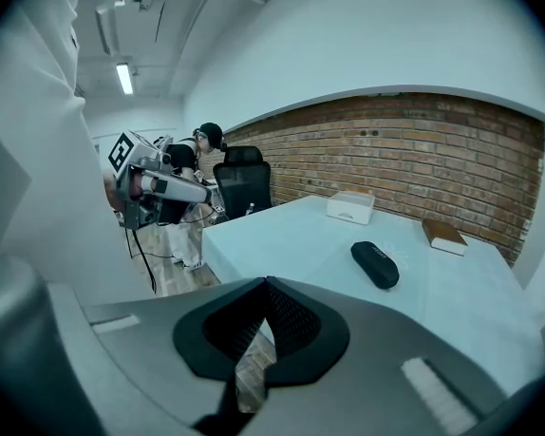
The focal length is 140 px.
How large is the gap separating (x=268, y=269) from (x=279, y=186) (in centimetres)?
107.7

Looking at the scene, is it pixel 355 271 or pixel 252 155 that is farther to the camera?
pixel 252 155

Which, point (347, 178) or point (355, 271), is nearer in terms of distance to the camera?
point (355, 271)

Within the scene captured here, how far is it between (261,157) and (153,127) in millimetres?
3694

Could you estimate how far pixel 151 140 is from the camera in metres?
2.68

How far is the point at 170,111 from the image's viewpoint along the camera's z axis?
2.74m

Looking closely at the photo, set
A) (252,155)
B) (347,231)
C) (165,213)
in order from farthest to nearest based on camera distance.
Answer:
(252,155) > (347,231) > (165,213)

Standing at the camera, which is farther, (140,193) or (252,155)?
(252,155)

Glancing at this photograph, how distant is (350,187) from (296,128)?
2.066 feet

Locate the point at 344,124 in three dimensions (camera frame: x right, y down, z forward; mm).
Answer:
(465, -588, 758)

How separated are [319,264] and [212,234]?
405mm

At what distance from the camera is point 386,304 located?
0.24 metres

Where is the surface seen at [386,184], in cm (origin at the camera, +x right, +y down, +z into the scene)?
(66.7, -18.2, 69.6)

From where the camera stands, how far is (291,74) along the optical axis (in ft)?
2.47

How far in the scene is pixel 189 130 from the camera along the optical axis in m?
2.86

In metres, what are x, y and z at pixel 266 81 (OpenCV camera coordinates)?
(-0.046, -1.163, 0.920)

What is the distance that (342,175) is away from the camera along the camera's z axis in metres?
0.89

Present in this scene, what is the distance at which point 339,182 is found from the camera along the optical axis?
3.004 feet

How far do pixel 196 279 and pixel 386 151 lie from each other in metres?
1.74

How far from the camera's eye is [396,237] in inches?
18.16

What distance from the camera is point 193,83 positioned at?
210.6cm

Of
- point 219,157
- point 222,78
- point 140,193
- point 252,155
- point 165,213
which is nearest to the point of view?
point 140,193

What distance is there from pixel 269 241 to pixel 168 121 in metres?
4.44
